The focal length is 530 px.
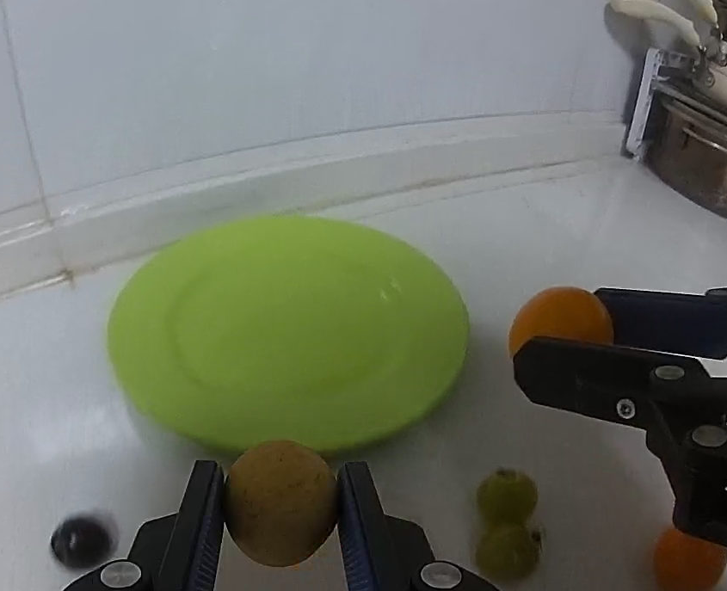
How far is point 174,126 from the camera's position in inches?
14.38

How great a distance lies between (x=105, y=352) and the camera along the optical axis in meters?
0.301

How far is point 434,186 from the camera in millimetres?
520

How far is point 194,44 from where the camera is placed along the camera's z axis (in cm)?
33.8

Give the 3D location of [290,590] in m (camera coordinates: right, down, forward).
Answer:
(-0.028, 0.124, 0.197)

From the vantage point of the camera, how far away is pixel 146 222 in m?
0.379

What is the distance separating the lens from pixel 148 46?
31.9cm

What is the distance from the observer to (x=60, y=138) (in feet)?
1.046

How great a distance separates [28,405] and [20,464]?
4.4 centimetres

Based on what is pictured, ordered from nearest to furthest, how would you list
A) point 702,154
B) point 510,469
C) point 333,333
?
point 510,469, point 333,333, point 702,154

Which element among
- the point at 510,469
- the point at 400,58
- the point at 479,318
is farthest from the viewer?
the point at 400,58

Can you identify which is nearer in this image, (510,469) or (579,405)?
(579,405)

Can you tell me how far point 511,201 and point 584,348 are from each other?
0.412 meters

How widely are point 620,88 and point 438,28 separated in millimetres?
351

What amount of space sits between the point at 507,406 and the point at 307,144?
0.889ft

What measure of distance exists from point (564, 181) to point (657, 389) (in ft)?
1.721

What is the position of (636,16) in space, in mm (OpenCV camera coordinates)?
(345, -341, 521)

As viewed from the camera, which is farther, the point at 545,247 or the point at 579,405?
the point at 545,247

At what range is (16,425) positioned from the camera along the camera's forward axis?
24.7cm

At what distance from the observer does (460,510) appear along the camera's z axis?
23.7 cm

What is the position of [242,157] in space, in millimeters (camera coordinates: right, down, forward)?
(-95, -113, 410)

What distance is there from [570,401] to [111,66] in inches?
13.60

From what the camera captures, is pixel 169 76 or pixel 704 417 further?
pixel 169 76
